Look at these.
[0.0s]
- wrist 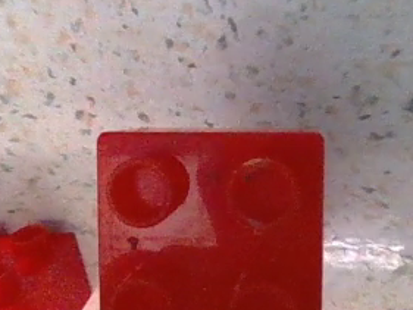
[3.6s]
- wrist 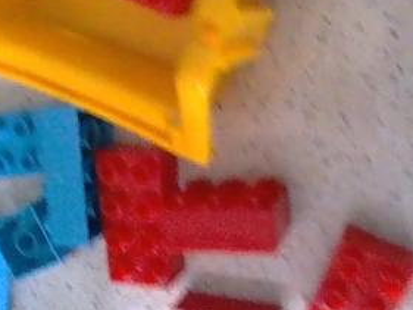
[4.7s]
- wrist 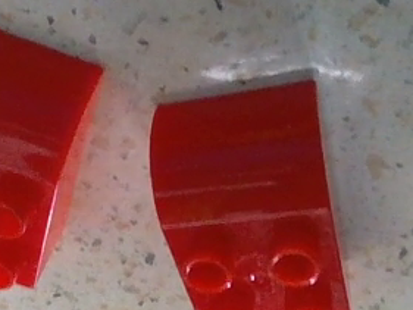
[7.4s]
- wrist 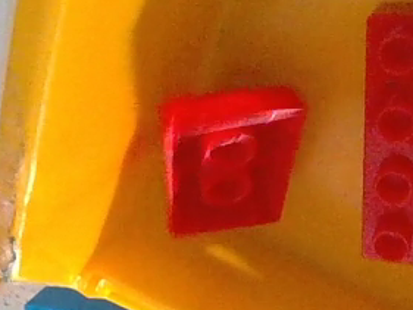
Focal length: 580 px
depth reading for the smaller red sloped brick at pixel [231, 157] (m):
0.139
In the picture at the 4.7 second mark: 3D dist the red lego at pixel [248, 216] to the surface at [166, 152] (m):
0.019
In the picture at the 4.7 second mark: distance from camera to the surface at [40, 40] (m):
0.111
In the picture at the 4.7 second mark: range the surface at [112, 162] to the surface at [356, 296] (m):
0.066
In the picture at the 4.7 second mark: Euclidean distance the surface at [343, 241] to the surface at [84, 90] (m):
0.065
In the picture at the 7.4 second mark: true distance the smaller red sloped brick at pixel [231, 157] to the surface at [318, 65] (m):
0.038
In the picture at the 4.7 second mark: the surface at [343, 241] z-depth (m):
0.129
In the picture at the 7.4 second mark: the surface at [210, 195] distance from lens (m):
0.144
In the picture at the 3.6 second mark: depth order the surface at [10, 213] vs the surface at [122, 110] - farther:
surface at [10, 213]
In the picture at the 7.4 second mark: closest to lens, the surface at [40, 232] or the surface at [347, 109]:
surface at [40, 232]
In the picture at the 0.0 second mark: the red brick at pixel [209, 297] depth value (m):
0.077
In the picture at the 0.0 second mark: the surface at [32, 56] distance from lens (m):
0.128
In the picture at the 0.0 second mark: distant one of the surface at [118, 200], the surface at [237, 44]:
surface at [237, 44]
